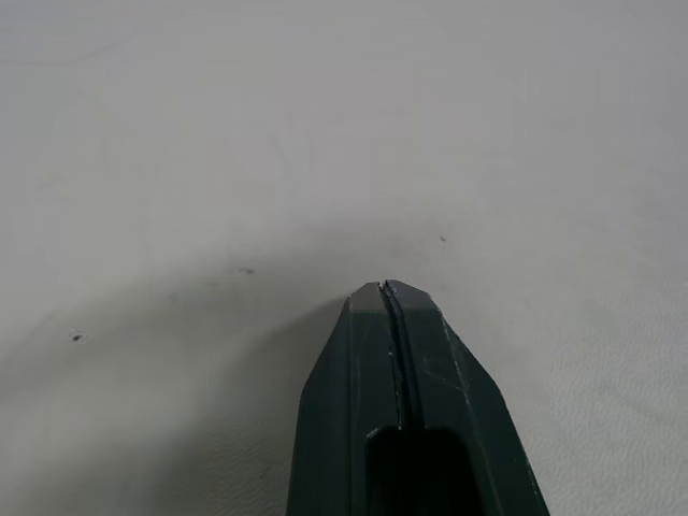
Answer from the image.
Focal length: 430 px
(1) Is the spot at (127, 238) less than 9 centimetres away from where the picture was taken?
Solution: No
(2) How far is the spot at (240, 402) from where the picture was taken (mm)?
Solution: 90
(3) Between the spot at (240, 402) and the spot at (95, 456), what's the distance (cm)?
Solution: 3.0
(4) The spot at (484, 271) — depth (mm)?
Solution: 114
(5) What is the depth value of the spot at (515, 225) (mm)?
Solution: 124
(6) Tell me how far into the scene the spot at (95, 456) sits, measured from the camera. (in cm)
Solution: 8.4
